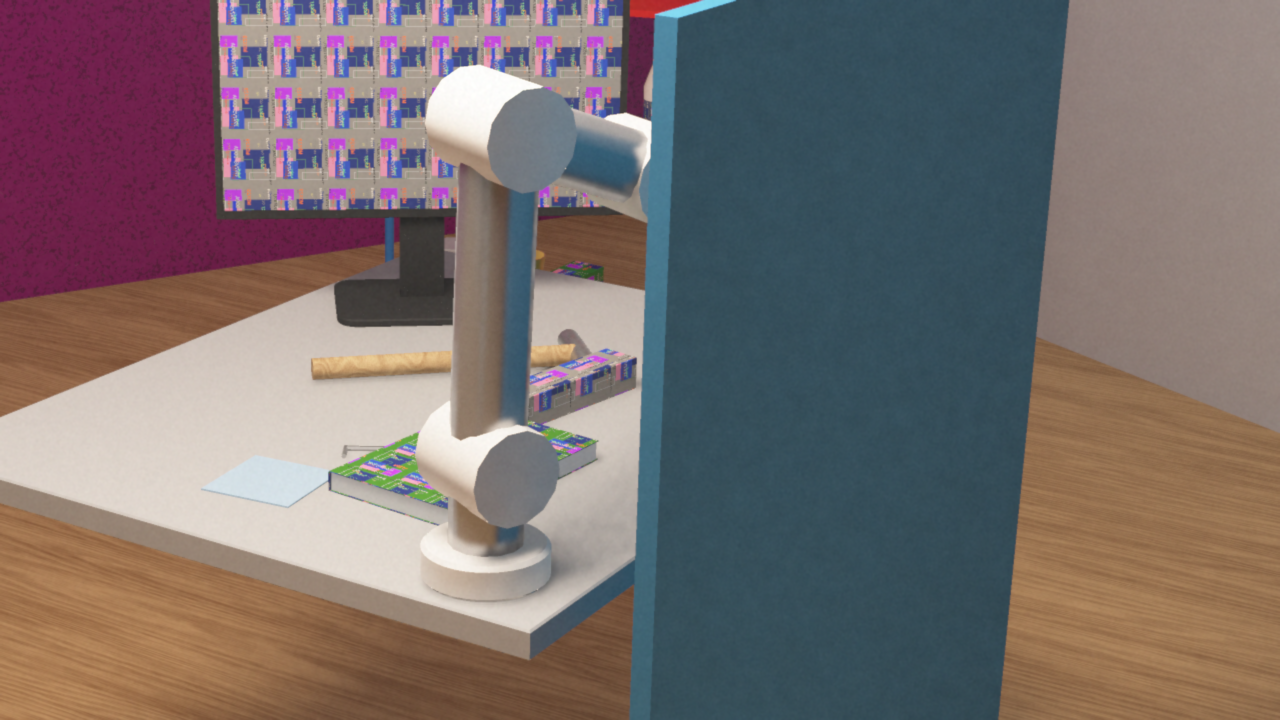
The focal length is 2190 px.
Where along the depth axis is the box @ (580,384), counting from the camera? 8.0 ft
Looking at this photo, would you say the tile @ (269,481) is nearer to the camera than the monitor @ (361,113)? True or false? True
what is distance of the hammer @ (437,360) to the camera 8.3 ft
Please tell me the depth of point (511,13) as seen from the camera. 8.8 ft
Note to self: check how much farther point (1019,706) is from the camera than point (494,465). 4.5 ft
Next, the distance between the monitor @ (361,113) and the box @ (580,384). 1.6 ft
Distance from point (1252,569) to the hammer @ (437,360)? 6.1 ft
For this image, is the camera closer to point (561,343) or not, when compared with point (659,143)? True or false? False
